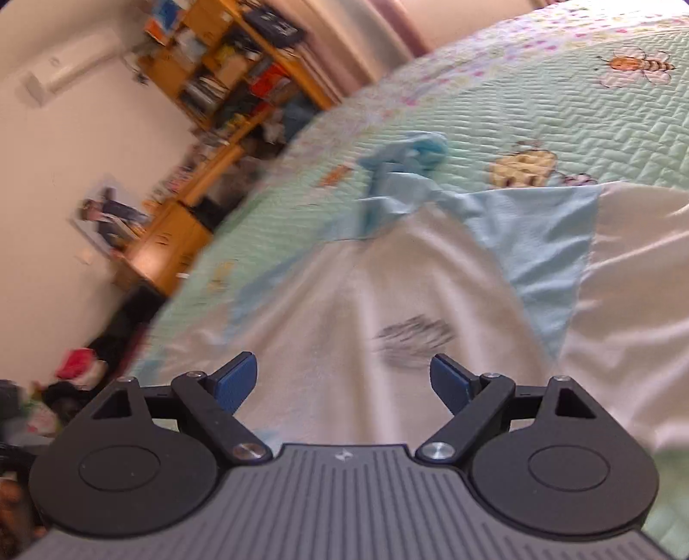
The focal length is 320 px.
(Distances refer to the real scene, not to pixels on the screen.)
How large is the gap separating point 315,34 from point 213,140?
3.319 ft

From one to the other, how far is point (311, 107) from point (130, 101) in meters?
1.389

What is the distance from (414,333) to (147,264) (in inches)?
56.83

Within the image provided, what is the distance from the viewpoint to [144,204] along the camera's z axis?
172.9 centimetres

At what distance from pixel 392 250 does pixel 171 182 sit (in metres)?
2.127

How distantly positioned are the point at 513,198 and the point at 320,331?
0.200 meters

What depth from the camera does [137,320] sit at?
1.354m

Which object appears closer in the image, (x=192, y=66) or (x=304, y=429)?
(x=304, y=429)

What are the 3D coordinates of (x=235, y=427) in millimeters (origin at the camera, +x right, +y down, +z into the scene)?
(-25, 33, 63)

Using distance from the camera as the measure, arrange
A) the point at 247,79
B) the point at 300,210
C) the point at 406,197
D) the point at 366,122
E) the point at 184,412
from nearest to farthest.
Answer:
the point at 184,412 → the point at 406,197 → the point at 300,210 → the point at 366,122 → the point at 247,79

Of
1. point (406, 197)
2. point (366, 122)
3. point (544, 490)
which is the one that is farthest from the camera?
point (366, 122)

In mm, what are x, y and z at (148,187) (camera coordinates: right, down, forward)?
(-1317, -618, 1772)

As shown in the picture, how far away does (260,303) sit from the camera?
1.319 ft

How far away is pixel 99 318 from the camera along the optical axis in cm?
142.5

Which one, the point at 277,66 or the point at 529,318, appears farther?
the point at 277,66

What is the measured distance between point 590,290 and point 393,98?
85.1 centimetres

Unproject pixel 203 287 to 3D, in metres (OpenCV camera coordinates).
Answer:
(-0.316, 0.016, 0.654)

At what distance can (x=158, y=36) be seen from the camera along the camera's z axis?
4.905 feet

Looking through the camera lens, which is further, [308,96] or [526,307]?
[308,96]

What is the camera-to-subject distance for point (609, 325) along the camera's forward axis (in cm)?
12.3

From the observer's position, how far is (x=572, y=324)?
138 millimetres

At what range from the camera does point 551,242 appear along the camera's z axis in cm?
18.2

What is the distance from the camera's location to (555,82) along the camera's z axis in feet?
1.054
